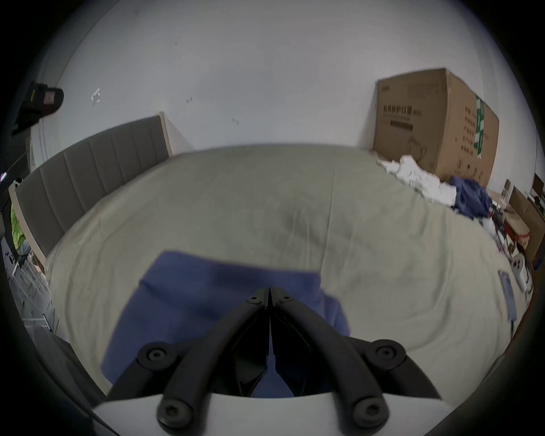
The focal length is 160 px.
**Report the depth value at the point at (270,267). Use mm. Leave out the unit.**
210

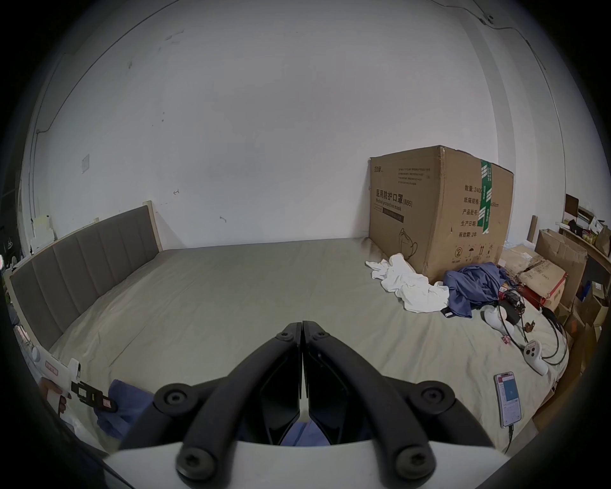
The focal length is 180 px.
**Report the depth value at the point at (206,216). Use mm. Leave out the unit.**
1065

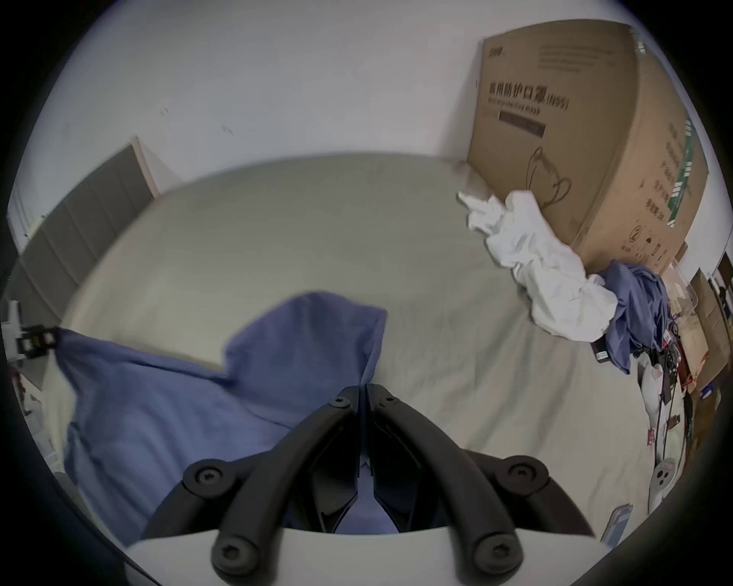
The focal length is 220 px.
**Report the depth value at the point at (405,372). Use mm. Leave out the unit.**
203

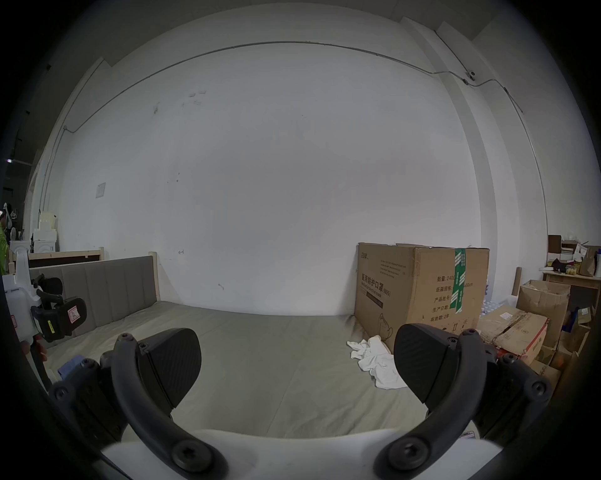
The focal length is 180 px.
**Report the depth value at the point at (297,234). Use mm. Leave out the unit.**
1147

